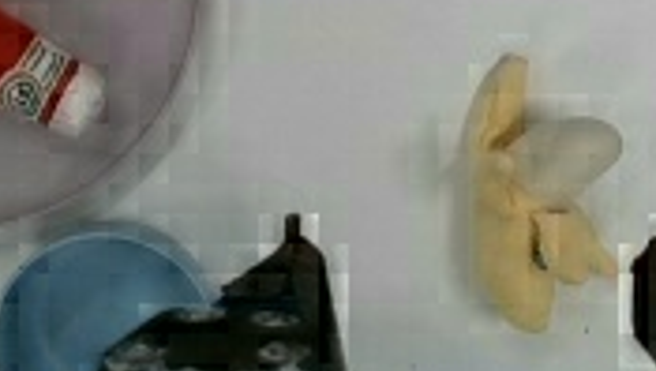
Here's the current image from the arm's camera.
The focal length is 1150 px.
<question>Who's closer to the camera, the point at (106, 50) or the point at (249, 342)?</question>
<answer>the point at (249, 342)</answer>
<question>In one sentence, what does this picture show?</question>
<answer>A blurry view of a white surface with a yellow, banana-like object that has a pale rounded part, a blue round container, part of a pinkish round container holding a red-and-white item, and dark gripper parts at the edges.</answer>
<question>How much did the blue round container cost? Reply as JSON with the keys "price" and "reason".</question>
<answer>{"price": null, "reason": "The photo doesn't show what the container cost."}</answer>
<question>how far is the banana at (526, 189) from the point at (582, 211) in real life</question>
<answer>3.1 centimetres</answer>
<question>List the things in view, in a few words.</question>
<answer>Yellow banana-like object, blue container, pinkish container, red-and-white item, black gripper</answer>
